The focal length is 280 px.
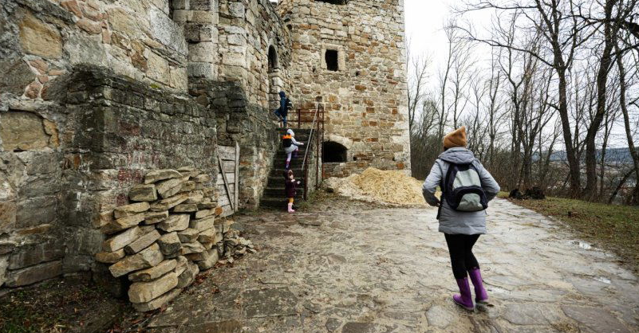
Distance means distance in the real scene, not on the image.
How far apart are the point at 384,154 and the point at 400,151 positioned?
66 centimetres

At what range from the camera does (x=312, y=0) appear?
10.0m

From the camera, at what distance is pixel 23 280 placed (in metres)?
2.07

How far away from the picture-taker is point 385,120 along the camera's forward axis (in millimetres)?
11068

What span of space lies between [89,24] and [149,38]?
719 mm

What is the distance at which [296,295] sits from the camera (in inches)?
108

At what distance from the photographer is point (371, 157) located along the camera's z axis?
35.6ft

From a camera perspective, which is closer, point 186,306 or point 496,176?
point 186,306

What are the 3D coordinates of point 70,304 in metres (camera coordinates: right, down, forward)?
(-2.00, 1.11, 2.14)

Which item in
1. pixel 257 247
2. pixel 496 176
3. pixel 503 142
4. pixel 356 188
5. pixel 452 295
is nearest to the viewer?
pixel 452 295

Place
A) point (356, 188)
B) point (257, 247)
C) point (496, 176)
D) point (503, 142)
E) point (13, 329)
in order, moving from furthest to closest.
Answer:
point (503, 142)
point (496, 176)
point (356, 188)
point (257, 247)
point (13, 329)

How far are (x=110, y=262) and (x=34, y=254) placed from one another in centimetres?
58

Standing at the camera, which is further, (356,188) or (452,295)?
(356,188)

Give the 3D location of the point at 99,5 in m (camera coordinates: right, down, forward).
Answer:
(-2.22, -1.62, 2.61)

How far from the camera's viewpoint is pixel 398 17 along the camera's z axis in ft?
37.0

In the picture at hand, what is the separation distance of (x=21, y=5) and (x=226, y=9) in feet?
15.1

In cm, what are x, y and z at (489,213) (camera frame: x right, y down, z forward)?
(384, 107, 675)

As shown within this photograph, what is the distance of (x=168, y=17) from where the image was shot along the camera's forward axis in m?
3.51

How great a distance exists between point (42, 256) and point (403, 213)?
6.20 metres

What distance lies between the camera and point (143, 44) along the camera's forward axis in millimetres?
3139

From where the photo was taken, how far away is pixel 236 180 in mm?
6108

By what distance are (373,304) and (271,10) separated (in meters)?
8.20
